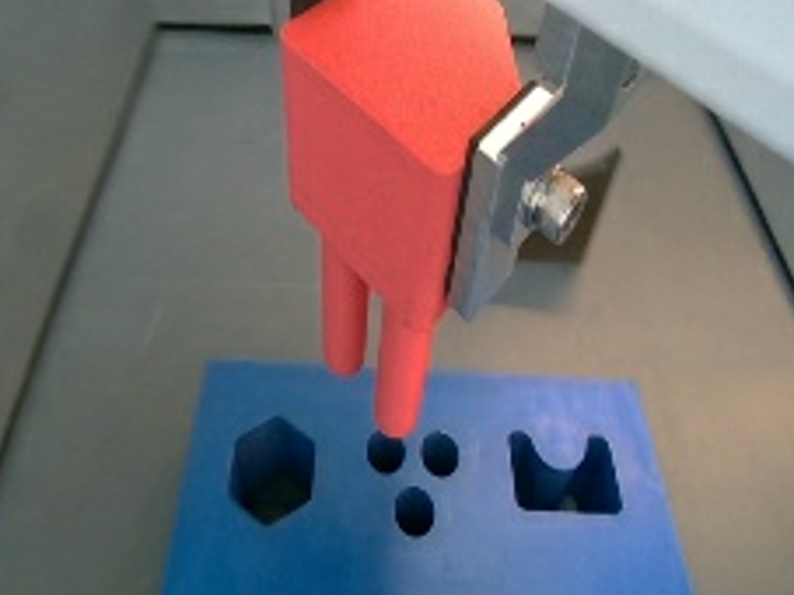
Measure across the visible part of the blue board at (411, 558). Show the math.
True size ≈ 22.6 cm
Opposite edges: (173, 558), (680, 558)
Apparent size = 680 - 173 = 507 px
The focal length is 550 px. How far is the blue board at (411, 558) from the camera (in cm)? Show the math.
Distance = focal length · true size / apparent size = 550 · 22.6 / 507 = 24.5 cm
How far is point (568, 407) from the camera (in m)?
0.282
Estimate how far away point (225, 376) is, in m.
0.285
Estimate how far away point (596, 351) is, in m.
0.362
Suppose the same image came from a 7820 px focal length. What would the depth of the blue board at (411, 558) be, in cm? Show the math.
Distance = focal length · true size / apparent size = 7820 · 22.6 / 507 = 348.6 cm
